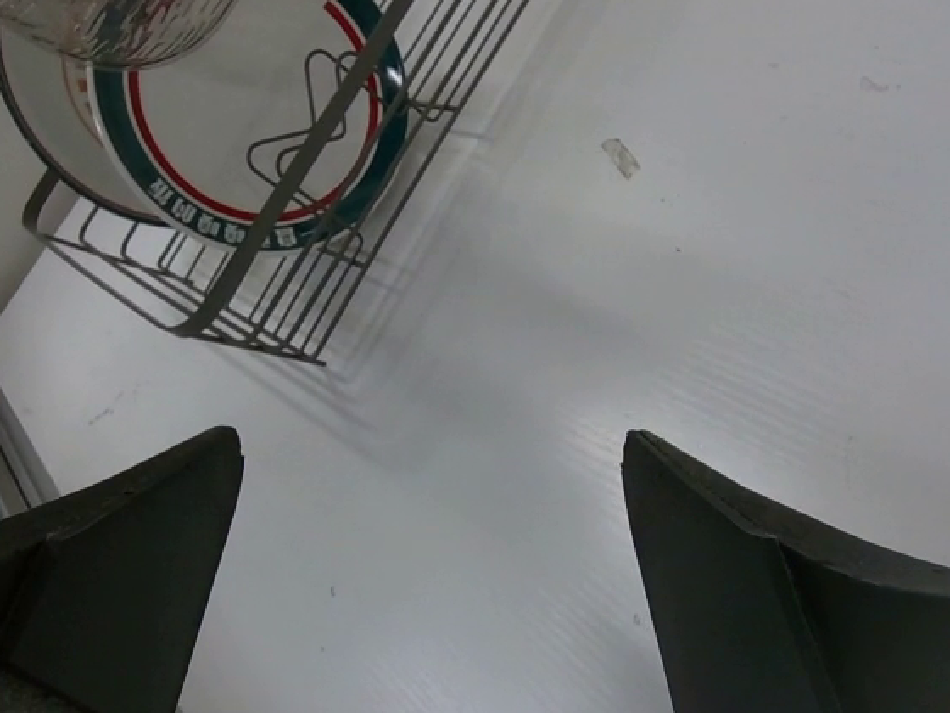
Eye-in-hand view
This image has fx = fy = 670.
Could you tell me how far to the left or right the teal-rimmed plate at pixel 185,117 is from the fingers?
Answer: 14.5 centimeters to the left
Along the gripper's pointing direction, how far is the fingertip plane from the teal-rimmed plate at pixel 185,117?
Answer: 25.6 centimeters
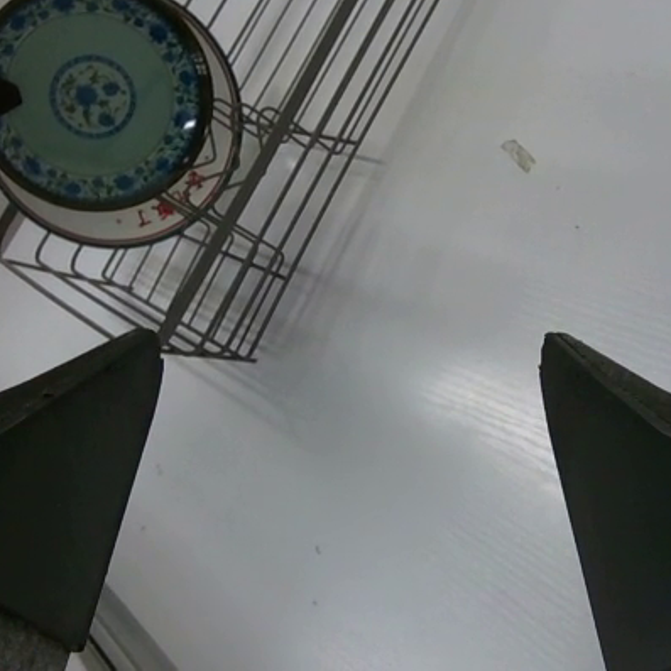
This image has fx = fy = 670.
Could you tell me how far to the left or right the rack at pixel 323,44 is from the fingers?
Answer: 2.7 centimeters to the left
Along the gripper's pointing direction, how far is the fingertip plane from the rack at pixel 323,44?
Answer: 28.9 centimeters
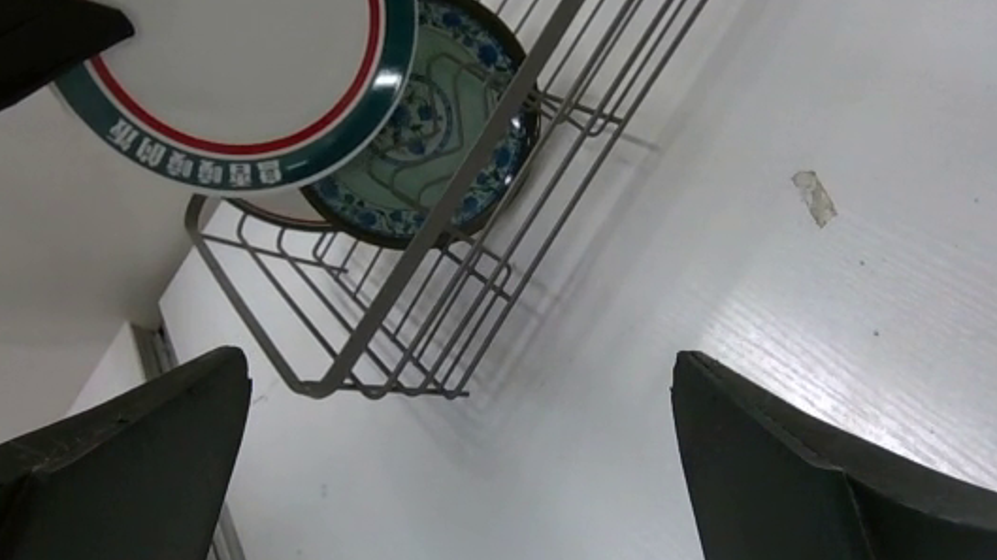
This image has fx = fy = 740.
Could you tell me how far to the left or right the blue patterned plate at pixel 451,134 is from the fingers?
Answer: 1.6 centimeters to the left
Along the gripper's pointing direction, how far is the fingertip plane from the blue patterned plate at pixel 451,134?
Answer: 26.2 centimeters
